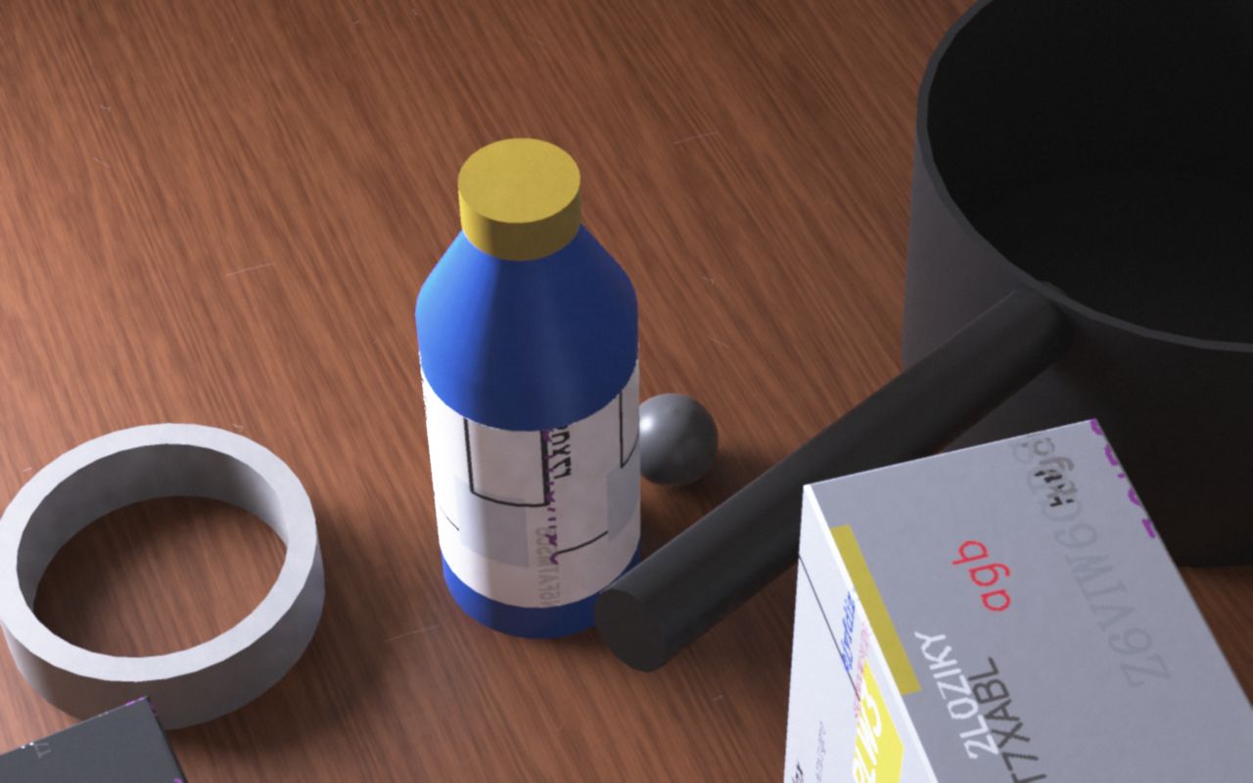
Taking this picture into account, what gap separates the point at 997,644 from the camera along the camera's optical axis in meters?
0.433

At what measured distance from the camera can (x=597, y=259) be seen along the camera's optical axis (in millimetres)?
627

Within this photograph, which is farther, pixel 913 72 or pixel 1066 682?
pixel 913 72

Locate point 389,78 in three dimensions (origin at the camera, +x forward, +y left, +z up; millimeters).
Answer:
(861, 82, 109)

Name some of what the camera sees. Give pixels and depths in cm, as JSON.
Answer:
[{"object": "bottle", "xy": [531, 398], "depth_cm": 62.5}, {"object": "ball", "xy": [675, 439], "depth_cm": 71.8}]

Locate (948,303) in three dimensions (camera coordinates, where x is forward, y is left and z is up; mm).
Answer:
(702, -91, 25)

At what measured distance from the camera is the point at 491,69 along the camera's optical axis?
86.3 cm

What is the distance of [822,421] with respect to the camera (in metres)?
0.755

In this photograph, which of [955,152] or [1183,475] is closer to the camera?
[1183,475]

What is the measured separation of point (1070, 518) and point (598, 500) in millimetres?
231

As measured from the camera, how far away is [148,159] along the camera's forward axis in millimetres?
835

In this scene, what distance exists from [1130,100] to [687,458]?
0.653 ft

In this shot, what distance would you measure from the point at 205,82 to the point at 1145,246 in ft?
1.067

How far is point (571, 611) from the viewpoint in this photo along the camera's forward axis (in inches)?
27.36

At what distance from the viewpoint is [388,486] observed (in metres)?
0.740

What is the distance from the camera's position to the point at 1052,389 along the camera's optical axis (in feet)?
2.234

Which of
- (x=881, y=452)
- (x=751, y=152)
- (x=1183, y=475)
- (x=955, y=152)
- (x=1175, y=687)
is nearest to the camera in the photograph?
(x=1175, y=687)

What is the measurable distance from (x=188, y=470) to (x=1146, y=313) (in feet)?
0.984
